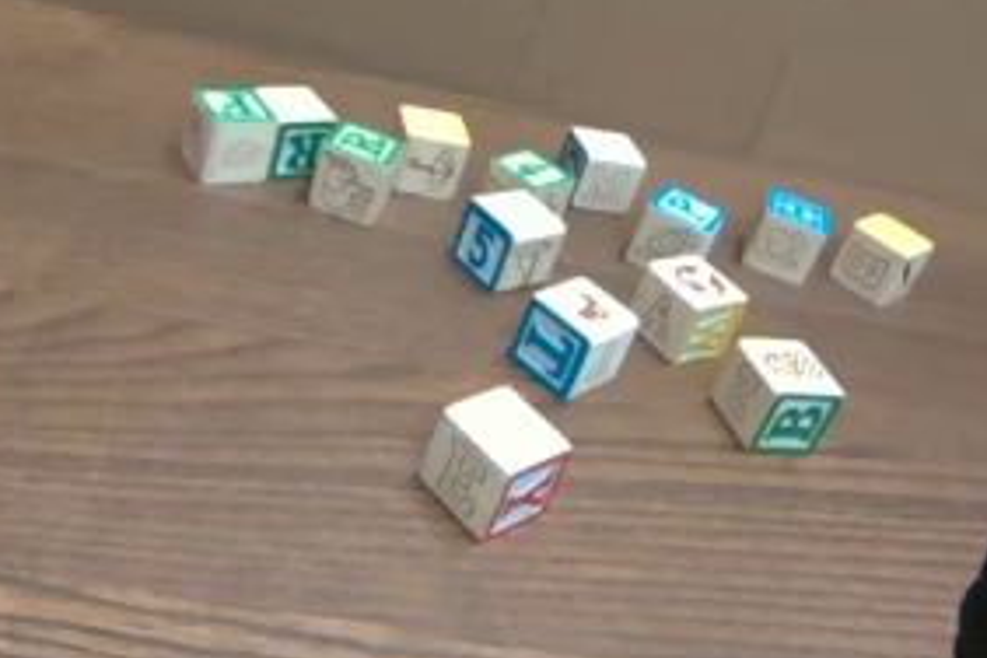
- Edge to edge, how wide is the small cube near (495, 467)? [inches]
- About 1.7 in.
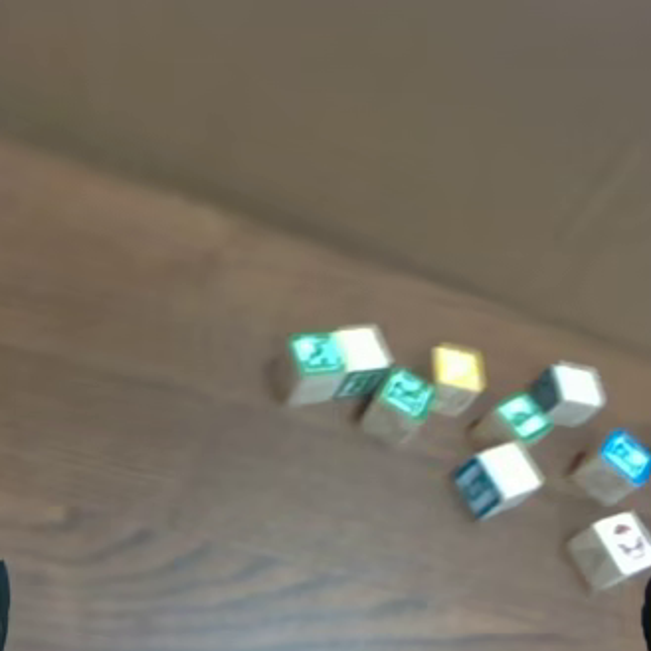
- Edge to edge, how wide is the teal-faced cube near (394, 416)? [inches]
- About 1.3 in.
